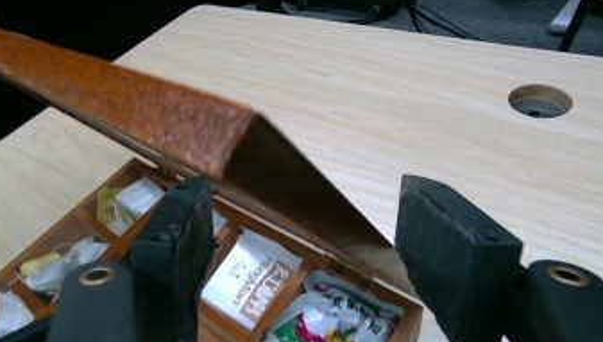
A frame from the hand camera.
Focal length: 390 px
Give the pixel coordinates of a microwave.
not found

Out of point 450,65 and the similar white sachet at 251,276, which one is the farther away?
point 450,65

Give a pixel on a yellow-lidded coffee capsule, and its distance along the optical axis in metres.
not in this picture

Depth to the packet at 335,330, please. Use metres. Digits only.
0.209

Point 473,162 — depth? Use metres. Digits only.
0.335

